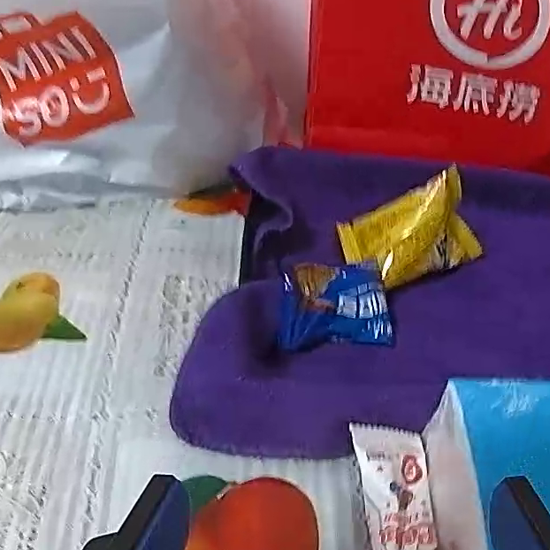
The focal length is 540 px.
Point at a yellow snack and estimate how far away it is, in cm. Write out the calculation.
Position in the image: (416, 235)
Opposite edges: (394, 199), (427, 273)
Apparent size = sqrt((427 - 394)^2 + (273 - 199)^2) = 81 px
Physical size: about 4.7 cm
Depth = focal length * physical size / apparent size = 540 * 4.7 / 81 = 31.3 cm
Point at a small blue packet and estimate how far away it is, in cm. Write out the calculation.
Position in the image: (327, 302)
Opposite edges: (280, 308), (387, 301)
Apparent size = sqrt((387 - 280)^2 + (308 - 301)^2) = 107 px
Physical size: about 5.6 cm
Depth = focal length * physical size / apparent size = 540 * 5.6 / 107 = 28.3 cm
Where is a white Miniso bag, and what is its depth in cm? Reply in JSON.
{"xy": [66, 39], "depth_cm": 24.6}
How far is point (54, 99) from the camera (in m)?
0.277
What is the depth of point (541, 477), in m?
0.178
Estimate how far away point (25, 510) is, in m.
0.203
